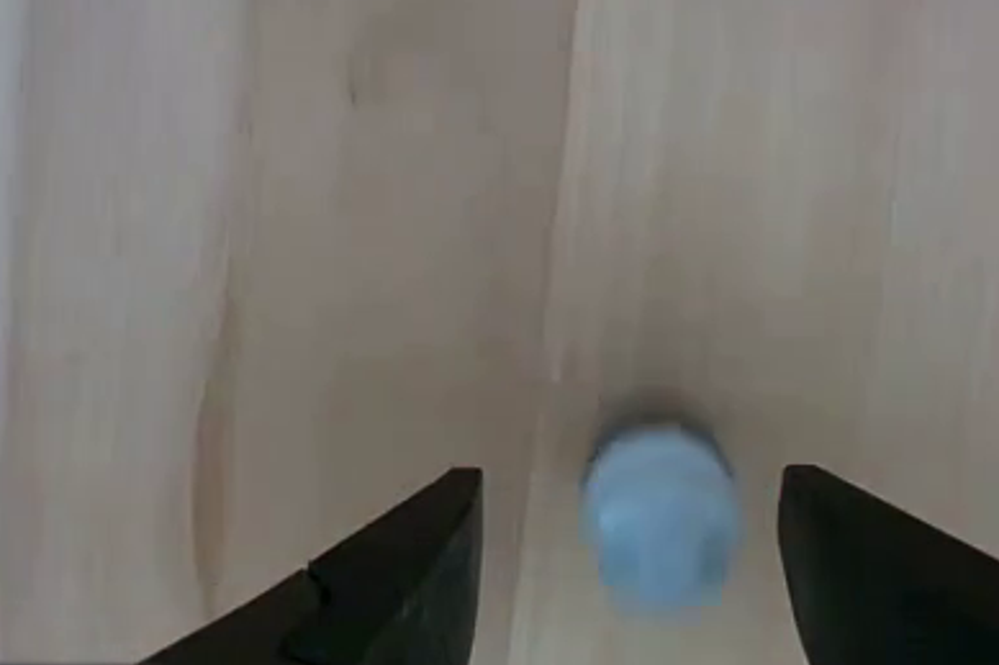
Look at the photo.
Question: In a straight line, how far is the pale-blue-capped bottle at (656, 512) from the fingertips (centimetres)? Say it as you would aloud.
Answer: Two centimetres

